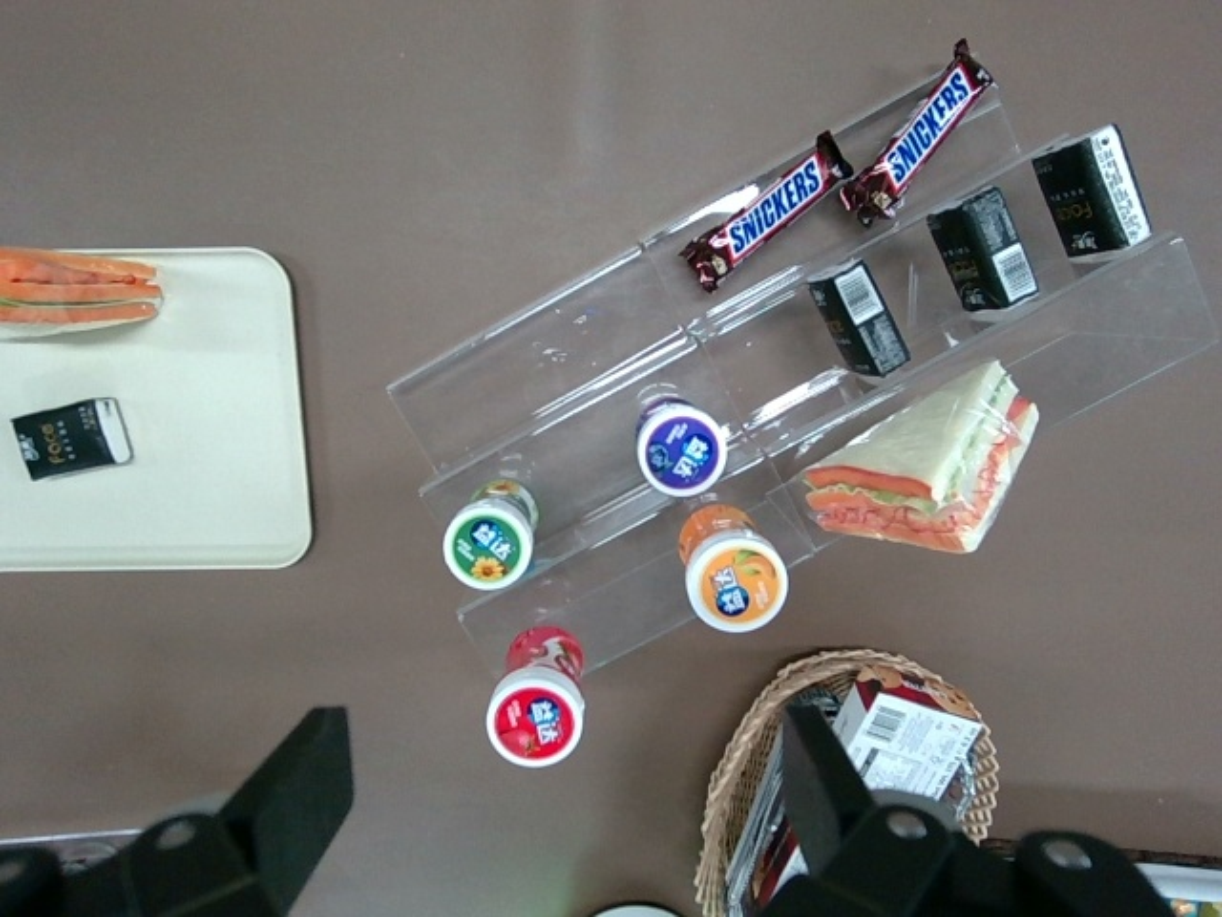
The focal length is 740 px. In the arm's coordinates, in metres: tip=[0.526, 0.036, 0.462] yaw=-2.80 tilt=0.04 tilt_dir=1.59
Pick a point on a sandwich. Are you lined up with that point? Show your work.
Sandwich: pixel (923, 478)
Where the gripper would land: (617, 431)
Offset right in the picture ≈ 0.162 m
Offset up in the picture ≈ 0.004 m
Picture right, in the arm's axes = (cos(yaw), sin(yaw)) = (cos(-2.80), sin(-2.80)) = (-0.942, -0.335)
Picture up, in the arm's axes = (-sin(yaw), cos(yaw)) = (0.335, -0.942)
Move = offset right × picture right + offset up × picture up = 0.162 × (-0.942, -0.335) + 0.004 × (0.335, -0.942) = (-0.151, -0.058) m
Goal = tip + move = (0.526, 0.036) + (-0.151, -0.058) = (0.375, -0.022) m
Distance to move = √((-0.151)² + (-0.058)²) = 0.162 m
Lined up (within 0.02 m)? 0.162 ≥ 0.02, so no
